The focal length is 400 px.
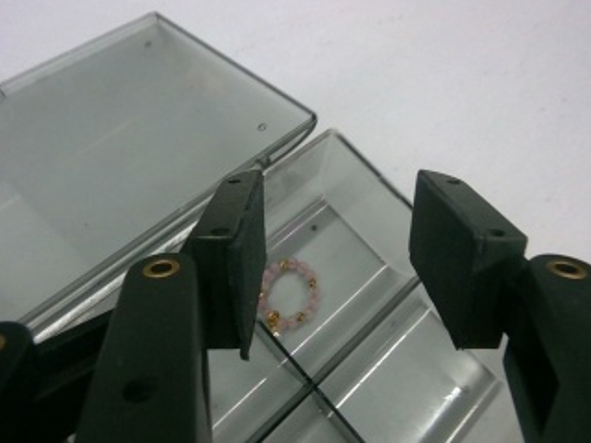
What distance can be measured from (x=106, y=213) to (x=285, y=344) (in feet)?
0.305

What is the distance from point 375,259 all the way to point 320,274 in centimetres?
2.6

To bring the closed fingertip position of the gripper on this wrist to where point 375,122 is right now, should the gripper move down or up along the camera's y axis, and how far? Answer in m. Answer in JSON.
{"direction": "up", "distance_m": 0.053}

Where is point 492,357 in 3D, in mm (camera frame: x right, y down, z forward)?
(82, 56, 163)

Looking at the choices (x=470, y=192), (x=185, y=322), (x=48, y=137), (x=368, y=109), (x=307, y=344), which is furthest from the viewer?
(x=368, y=109)

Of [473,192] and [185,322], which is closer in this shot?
[185,322]

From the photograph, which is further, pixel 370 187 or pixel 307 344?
pixel 370 187

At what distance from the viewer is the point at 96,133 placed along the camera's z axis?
0.186 m

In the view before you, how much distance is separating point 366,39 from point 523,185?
4.63 inches

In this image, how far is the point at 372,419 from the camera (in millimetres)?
150

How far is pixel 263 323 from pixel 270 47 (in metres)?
0.147

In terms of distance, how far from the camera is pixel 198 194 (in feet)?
0.583

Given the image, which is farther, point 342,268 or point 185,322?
point 342,268

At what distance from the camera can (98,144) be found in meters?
0.184

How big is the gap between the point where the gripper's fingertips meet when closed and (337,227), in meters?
0.066

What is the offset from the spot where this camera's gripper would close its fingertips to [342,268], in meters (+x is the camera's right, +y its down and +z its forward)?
(0.006, 0.018, 0.060)

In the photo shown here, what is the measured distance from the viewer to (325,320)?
16.2 centimetres

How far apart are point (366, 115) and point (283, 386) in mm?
136

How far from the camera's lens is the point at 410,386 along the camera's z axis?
155 mm

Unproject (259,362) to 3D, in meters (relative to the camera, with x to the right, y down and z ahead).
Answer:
(-0.013, 0.053, 0.151)

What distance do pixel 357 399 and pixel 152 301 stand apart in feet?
0.365

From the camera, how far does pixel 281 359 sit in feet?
0.498

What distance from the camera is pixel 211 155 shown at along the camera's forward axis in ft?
0.617

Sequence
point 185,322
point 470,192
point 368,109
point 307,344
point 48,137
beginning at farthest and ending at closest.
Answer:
point 368,109 > point 48,137 > point 307,344 > point 470,192 > point 185,322

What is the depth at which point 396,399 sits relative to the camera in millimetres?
153

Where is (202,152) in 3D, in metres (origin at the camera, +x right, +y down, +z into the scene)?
(-0.043, -0.032, 0.188)

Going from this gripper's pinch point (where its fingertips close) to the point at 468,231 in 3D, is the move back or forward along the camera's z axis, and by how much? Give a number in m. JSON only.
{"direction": "back", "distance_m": 0.033}
